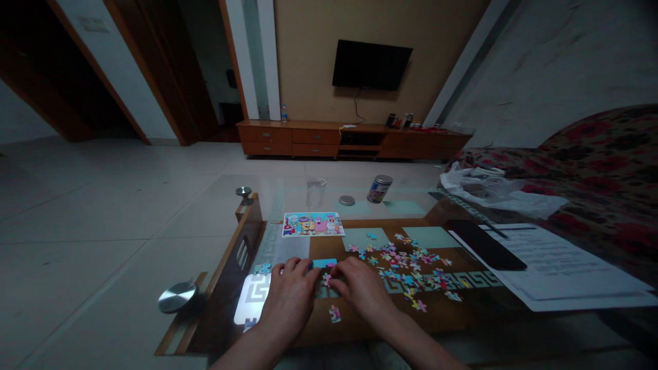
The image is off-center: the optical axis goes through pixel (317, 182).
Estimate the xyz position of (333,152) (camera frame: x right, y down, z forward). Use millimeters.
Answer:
(163, -414, 1665)

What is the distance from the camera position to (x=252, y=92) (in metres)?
1.534

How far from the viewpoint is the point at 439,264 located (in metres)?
0.353

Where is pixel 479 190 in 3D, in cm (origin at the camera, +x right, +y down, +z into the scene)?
(58.2, 3.8, 57.8)

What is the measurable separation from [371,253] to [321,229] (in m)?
0.137

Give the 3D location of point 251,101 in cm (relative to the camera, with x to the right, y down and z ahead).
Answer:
(-66.3, -106.1, 158.5)

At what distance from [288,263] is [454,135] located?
7.659 ft

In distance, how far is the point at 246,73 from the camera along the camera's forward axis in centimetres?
140.8

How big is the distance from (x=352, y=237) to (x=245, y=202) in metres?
0.430

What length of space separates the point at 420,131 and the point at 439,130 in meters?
0.219

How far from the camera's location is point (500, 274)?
343 millimetres

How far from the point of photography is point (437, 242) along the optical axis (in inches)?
16.26

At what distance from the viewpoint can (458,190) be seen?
2.027 feet

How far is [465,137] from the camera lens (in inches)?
70.49

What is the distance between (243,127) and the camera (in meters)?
1.390

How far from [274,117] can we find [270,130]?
0.380 meters

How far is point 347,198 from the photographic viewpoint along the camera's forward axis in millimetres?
542

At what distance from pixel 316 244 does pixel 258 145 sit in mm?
1296
